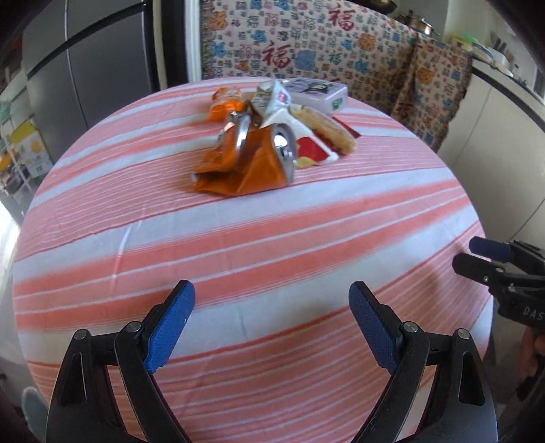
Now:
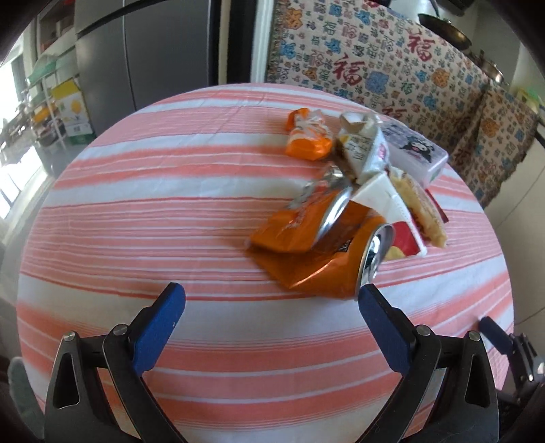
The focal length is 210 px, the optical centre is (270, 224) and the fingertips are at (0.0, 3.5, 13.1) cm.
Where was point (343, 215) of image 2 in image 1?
[250, 137]
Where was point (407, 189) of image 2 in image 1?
[307, 116]
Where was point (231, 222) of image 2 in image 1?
[172, 168]
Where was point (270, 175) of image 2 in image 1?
[200, 137]
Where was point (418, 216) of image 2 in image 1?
[323, 133]
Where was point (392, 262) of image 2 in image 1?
[305, 170]
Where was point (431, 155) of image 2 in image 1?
[328, 89]
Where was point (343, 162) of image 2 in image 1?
[257, 115]
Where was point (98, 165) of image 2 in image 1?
[70, 167]
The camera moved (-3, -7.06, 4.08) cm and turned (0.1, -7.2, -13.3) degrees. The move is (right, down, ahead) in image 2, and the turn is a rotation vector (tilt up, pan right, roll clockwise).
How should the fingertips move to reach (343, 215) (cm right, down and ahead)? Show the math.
In image 1: (250, 137)
Lens distortion: too large to triangulate
Depth ~ 12.4 cm
Right of the camera ~ 4.5 cm
Down from the camera ~ -0.5 cm
Offset = (right, down, depth) - fingertips = (4.5, -0.5, 12.4) - (0.0, 3.5, 13.1) = (4.5, -4.0, -0.7) cm
Would closing now pinch that exact spot? no
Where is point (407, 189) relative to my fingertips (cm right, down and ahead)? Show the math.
In image 1: (307, 116)
Lens distortion: too large to triangulate
Depth ~ 15.4 cm
Right of the camera ~ 12.0 cm
Down from the camera ~ -3.1 cm
Offset = (right, down, depth) - fingertips = (12.0, -3.1, 15.4) - (0.0, 3.5, 13.1) = (12.0, -6.6, 2.3) cm
Would closing now pinch that exact spot? no
